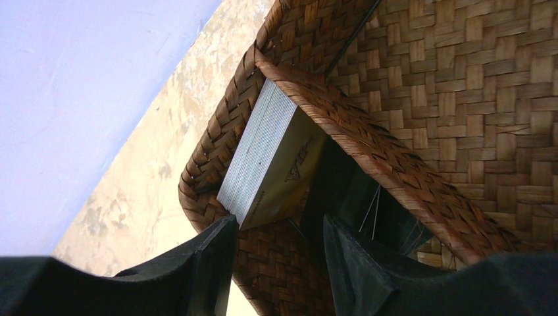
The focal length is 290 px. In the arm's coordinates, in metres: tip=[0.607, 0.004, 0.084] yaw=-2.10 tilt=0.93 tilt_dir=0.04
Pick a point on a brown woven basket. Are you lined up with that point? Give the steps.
Brown woven basket: at (308, 27)
Where the gripper would land if lowered straight down: (330, 214)
Gap right in the picture ≈ 0.018 m (as if seen from straight overhead; perspective puts the point's pixel left of the landing spot)
Gap up in the picture ≈ 0.101 m
Picture right, in the arm's axes = (cos(yaw), sin(yaw)) = (cos(-2.10), sin(-2.10)) = (-0.505, -0.863)
Picture up, in the arm's axes = (-sin(yaw), cos(yaw)) = (0.863, -0.505)
Move = gap right · picture right + gap up · picture up = 0.018 · (-0.505, -0.863) + 0.101 · (0.863, -0.505) = (0.078, -0.067) m
New position = tip + move = (0.607, 0.004) + (0.078, -0.067) = (0.685, -0.063) m
Distance to move = √(0.078² + (-0.067)²) = 0.103 m
Lined up (within 0.02 m)? 0.103 ≥ 0.02, so no
